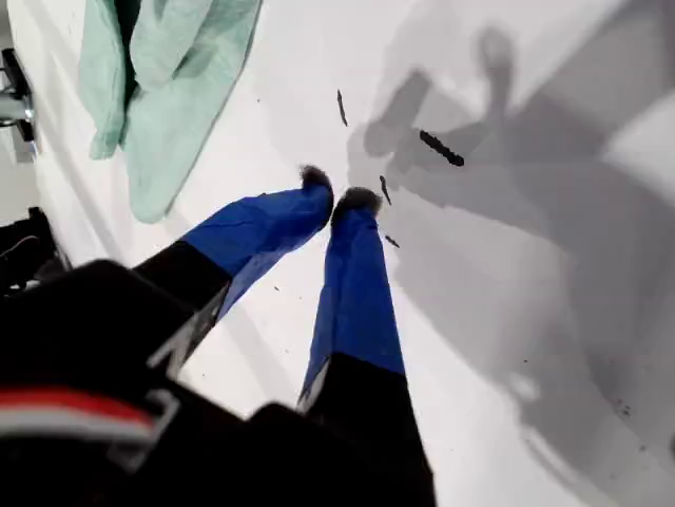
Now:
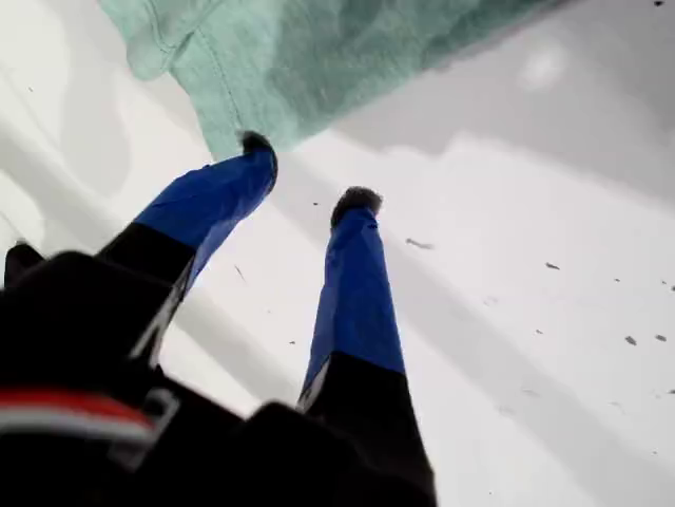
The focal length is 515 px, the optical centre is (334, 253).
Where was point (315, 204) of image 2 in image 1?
hidden
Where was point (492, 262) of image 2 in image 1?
[256, 300]
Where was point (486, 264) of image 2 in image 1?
[254, 302]
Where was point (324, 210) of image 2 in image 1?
hidden
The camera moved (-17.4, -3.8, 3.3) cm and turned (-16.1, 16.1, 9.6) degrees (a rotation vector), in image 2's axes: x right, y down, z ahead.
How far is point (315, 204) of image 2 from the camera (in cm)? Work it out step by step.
Same point in image 1: hidden, so can't triangulate
Depth: about 24.1 cm
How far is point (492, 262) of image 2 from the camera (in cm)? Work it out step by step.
Same point in image 1: (256, 300)
Lens distortion: small
Without the rotation = (256, 300) rotated by (16.1, -16.1, -9.6) degrees = (92, 178)
Shift in x = 92 - 492 = -400 px
Pixels from centre = 92 - 334 = -242 px
Depth = (focal length * move right - pixels from centre * move ahead) / shift = (515 * (-17.4) - (-242) * 3.3) / (-400) = (-8961 - (-798.6)) / (-400) = -8162.4 / (-400) = 20.4 cm
